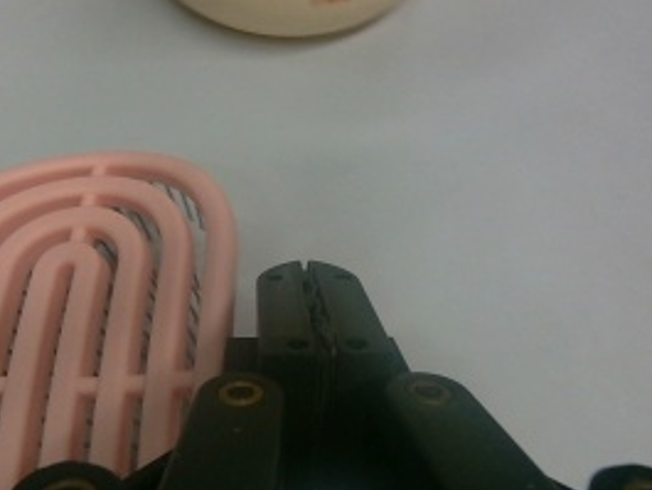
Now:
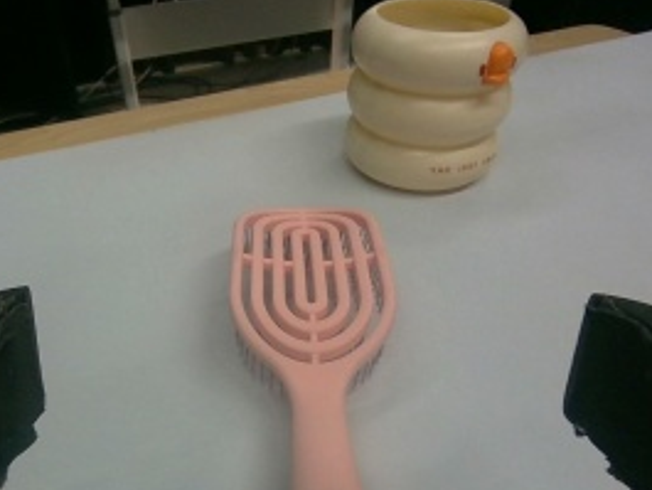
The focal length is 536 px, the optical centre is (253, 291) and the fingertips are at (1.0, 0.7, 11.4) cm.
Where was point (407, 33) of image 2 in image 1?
out of view
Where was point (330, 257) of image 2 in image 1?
[98, 363]
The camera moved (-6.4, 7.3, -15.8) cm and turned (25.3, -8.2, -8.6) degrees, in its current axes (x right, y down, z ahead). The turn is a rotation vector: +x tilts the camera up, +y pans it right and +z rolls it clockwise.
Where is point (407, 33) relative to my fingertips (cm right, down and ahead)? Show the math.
In image 1: out of view, so can't triangulate
Depth: about 29.9 cm
Right of the camera = (x - centre x) * depth / focal length = (407 - 253) * 29.9 / 536 = 8.6 cm
Down from the camera = (y - centre y) * depth / focal length = (33 - 291) * 29.9 / 536 = -14.4 cm
From the fingertips = (right, down, depth) - fingertips = (8.6, -14.4, 29.9) - (1.0, 0.7, 11.4) = (7.6, -15.1, 18.5) cm
Between the fingers? no
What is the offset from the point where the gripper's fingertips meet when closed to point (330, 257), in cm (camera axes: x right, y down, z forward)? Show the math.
In image 1: (98, 363)
Lens distortion: small
With the camera's turn undone = (98, 363) rotated by (-25.3, 8.2, 8.6) degrees = (131, 606)
Parallax in y = 606 - 257 = 349 px
Pixels from centre = 606 - 291 = 315 px
Depth = (focal length * move down - pixels from centre * move ahead) / parallax = (536 * 7.3 - 315 * (-15.8)) / 349 = (3912.8 - (-4977)) / 349 = 8889.8 / 349 = 25.5 cm
Right of the camera = (x - centre x) * depth / focal length = (330 - 253) * 25.5 / 536 = 3.7 cm
Down from the camera = (y - centre y) * depth / focal length = (257 - 291) * 25.5 / 536 = -1.6 cm
From the fingertips = (right, down, depth) - fingertips = (3.7, -1.6, 25.5) - (1.0, 0.7, 11.4) = (2.7, -2.3, 14.1) cm
Between the fingers? no
